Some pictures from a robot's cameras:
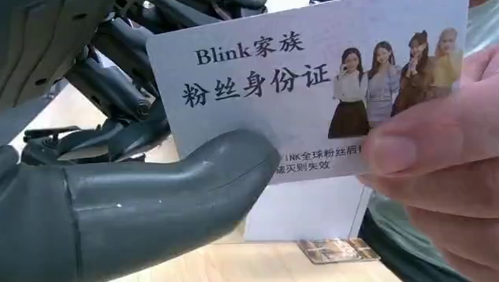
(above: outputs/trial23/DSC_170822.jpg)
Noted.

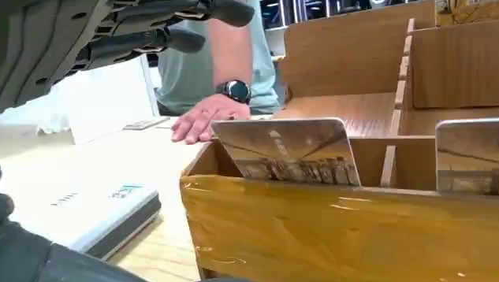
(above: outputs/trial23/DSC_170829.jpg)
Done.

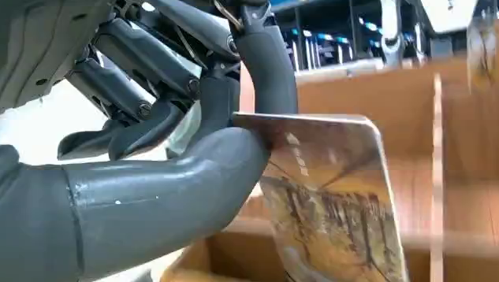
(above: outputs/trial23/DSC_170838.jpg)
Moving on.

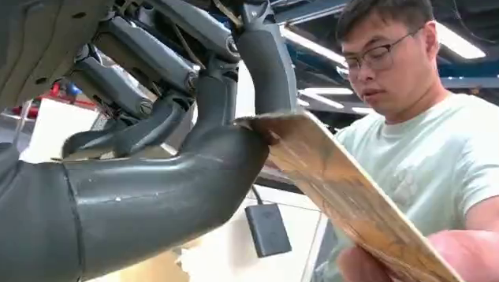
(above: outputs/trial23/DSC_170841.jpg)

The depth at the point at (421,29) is 23 in.
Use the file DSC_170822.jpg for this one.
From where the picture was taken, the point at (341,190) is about 21 in away.
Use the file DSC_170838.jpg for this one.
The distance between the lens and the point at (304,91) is 10 in.
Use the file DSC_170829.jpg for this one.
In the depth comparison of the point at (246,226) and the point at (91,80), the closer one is the point at (246,226).
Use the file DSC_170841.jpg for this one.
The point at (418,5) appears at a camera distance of 23 in.
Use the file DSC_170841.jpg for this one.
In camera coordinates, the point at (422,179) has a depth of 23 in.
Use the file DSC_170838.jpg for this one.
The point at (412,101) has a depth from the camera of 9 in.
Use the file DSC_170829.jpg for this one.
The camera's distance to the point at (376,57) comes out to 10 in.
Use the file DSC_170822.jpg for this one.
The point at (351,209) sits 22 in from the camera.
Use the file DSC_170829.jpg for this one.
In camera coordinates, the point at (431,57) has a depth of 9 in.
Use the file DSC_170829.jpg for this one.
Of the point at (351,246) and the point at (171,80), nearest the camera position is the point at (351,246).
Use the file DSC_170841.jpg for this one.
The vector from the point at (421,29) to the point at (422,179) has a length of 10 in.
